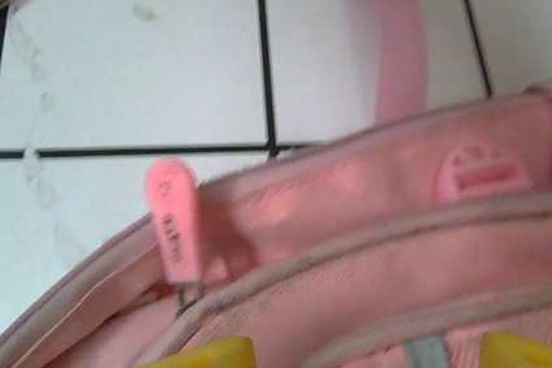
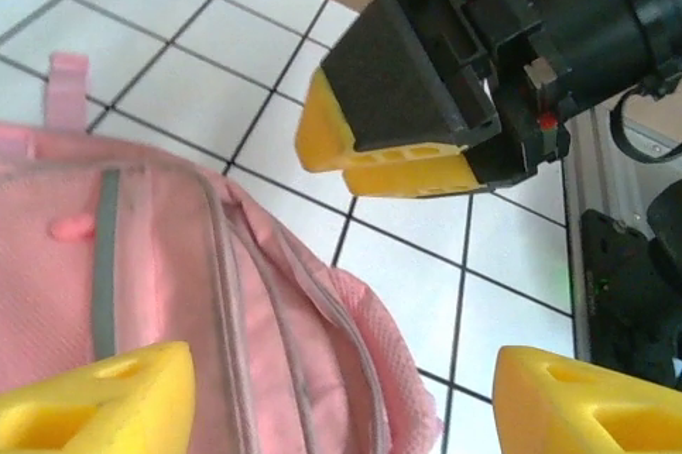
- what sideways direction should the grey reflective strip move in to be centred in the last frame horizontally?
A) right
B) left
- A) right
